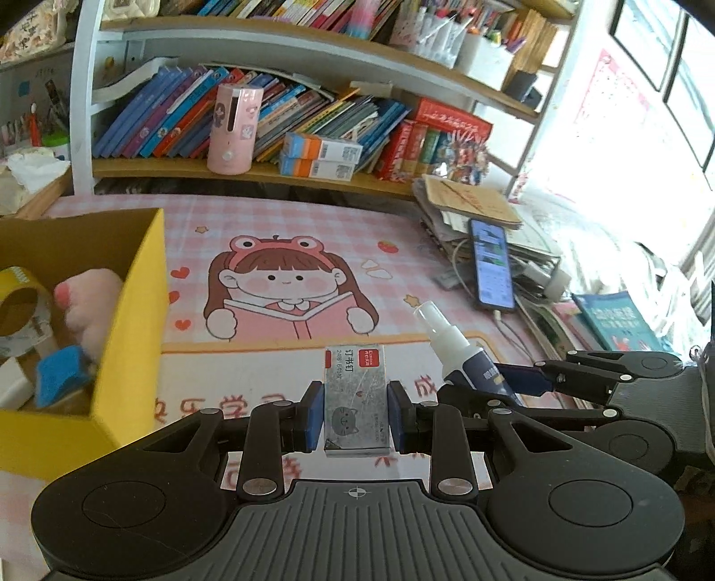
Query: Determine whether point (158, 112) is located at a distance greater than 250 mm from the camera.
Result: yes
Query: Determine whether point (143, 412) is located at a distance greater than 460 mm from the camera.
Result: no
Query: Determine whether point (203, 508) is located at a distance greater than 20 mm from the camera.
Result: yes
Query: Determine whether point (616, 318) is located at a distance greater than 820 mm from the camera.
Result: no
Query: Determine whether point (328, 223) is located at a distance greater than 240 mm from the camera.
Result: yes
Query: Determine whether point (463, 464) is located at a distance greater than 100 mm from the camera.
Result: no
